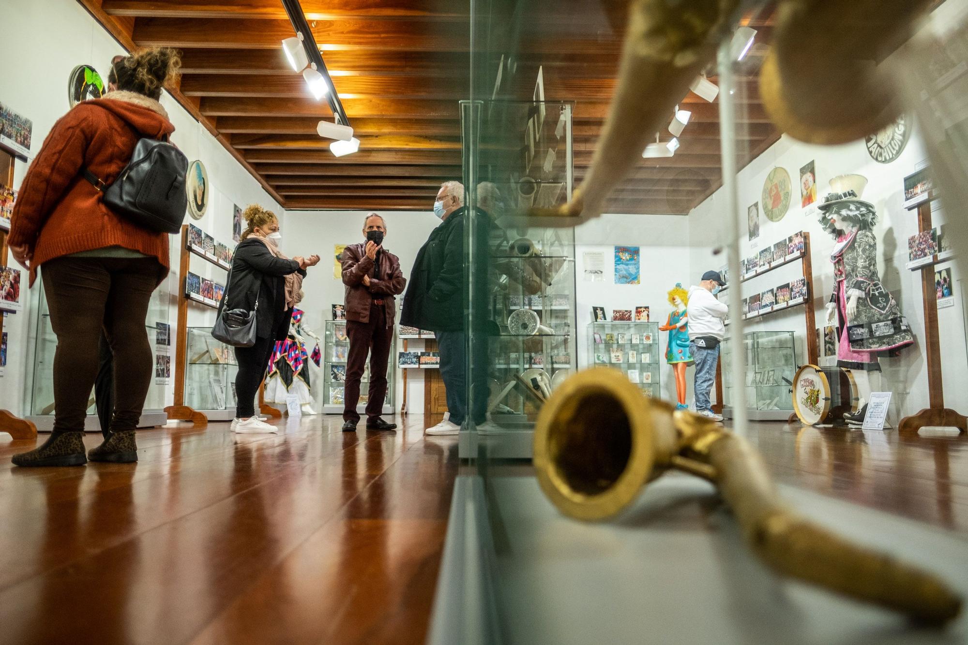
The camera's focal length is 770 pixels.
I'm curious how wide the dark brown trousers near (83,328) is. No need to be exact. Answer in a sentence.
Answer: The dark brown trousers near (83,328) is approximately 0.4m in width.
depth of the black shoulder bag near (148,186)
No need to be exact. Answer in a sentence.
Answer: The distance from the camera to the black shoulder bag near (148,186) is 3.0m.
how far between the dark brown trousers near (83,328) and the black shoulder bag near (148,186)
No need to be exact. Answer in a sentence.
Answer: The vector from the dark brown trousers near (83,328) to the black shoulder bag near (148,186) has a length of 0.6m.
